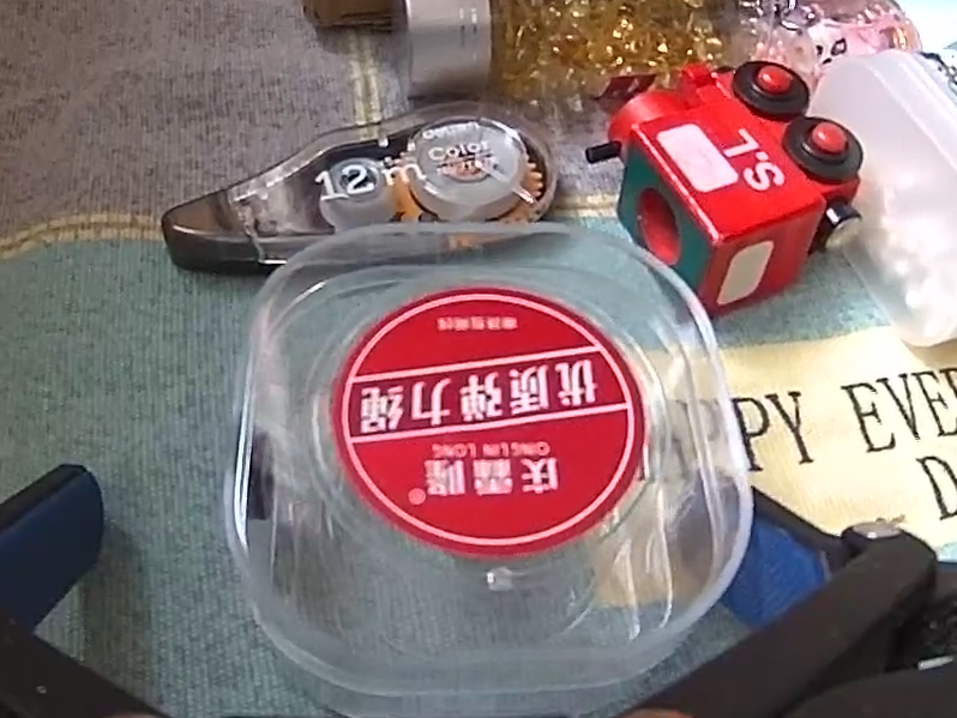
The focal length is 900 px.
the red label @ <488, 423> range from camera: 12.2 cm
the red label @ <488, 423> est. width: 4.3 cm
